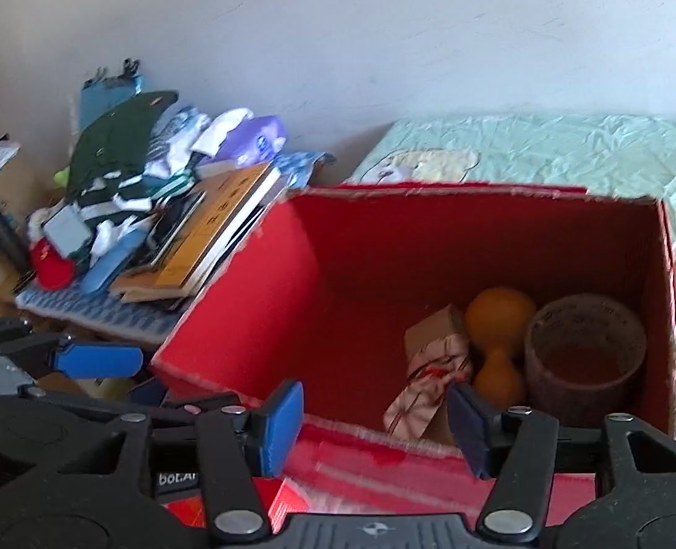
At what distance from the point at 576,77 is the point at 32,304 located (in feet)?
3.00

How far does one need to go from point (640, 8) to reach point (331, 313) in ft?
1.63

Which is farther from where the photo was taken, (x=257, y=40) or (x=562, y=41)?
(x=257, y=40)

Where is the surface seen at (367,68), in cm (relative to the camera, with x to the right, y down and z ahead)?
(3.9, -30.2, 62.5)

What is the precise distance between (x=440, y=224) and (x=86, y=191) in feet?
2.04

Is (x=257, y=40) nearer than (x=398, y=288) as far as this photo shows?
No

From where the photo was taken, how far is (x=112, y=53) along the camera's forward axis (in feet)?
2.72

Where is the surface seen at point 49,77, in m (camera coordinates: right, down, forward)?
(-0.798, -0.531, 0.986)

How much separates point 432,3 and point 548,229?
417mm

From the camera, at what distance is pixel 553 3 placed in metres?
0.44

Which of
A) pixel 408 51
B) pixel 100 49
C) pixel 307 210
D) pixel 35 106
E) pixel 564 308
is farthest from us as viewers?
pixel 35 106

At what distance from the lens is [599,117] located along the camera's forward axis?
0.49 metres

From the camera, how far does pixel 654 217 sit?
20.6 centimetres

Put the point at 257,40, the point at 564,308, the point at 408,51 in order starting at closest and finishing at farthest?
1. the point at 564,308
2. the point at 408,51
3. the point at 257,40

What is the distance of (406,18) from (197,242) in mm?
399

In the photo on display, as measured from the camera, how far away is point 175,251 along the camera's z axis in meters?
0.54

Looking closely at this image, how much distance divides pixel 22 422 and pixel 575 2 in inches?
24.15

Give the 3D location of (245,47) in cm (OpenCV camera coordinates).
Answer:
(-16.0, -37.6, 69.0)

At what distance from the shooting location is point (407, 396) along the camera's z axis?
10.09 inches

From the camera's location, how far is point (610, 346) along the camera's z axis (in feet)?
0.80

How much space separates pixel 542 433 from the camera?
0.08 meters

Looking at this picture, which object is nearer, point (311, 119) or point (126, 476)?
point (126, 476)

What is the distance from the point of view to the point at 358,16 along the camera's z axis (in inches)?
22.52
